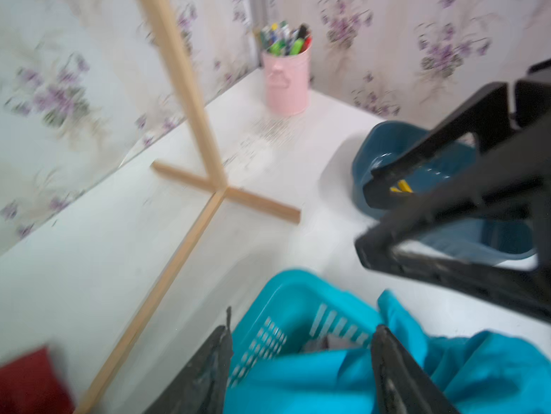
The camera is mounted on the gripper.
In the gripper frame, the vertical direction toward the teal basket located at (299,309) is down.
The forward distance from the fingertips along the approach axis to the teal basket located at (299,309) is 10.8 centimeters.
